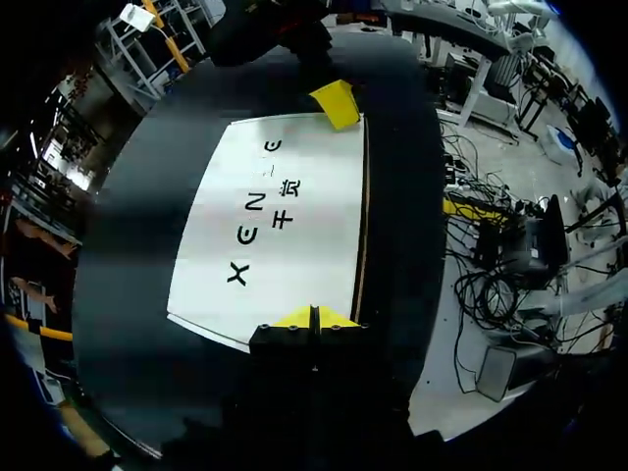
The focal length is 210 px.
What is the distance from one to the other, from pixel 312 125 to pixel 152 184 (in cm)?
26.0

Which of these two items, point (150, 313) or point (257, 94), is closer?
point (150, 313)

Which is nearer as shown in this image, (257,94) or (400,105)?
(400,105)

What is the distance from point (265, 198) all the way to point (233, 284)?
0.06 m

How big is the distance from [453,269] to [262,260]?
0.88 m

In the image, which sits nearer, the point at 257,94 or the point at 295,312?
the point at 295,312

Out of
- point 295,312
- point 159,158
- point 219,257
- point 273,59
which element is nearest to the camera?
point 295,312

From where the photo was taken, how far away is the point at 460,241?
2.508ft

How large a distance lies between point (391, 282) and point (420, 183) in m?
0.10

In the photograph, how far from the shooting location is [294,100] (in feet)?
0.79

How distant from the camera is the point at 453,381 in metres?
0.55

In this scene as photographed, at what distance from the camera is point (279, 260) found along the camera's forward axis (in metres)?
0.12

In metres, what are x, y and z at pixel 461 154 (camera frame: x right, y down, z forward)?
(0.935, -0.486, 1.023)

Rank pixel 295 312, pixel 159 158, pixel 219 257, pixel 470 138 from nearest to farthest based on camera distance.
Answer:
pixel 295 312 < pixel 219 257 < pixel 159 158 < pixel 470 138

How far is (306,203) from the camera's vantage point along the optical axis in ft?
0.44

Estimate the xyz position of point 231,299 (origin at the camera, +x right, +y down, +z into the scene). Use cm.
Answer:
(-5.4, 4.5, 12.1)

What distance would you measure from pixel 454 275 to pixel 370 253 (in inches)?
31.71

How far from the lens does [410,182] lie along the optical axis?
0.17 meters

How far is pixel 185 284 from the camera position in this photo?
13.1cm

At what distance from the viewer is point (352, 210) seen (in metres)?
0.13

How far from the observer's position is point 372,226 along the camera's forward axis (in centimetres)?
16.7

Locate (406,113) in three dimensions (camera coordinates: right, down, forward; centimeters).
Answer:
(11.1, -14.3, 20.7)

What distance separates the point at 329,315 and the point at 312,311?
1.0 centimetres
